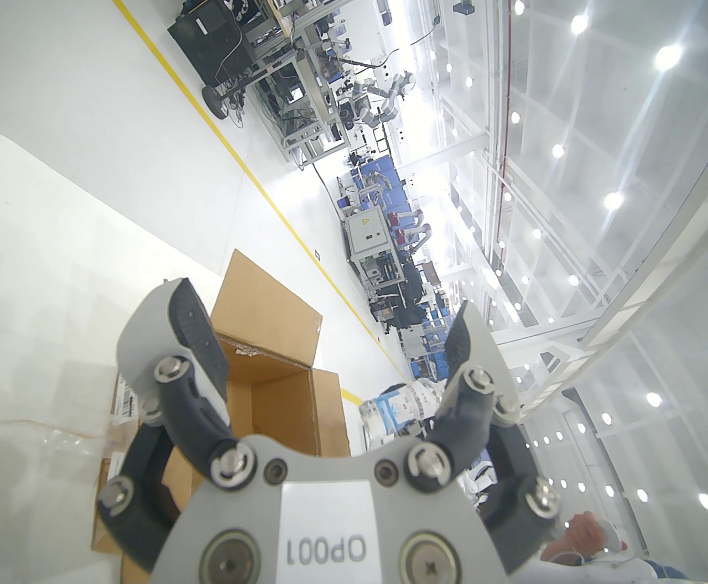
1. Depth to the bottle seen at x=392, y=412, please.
around 43.3 centimeters
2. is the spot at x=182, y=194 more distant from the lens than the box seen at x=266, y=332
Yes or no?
yes
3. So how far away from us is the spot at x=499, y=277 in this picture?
around 642.0 centimeters
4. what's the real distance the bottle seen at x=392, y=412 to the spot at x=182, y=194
around 160.9 centimeters
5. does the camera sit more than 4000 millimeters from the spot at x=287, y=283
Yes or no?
no
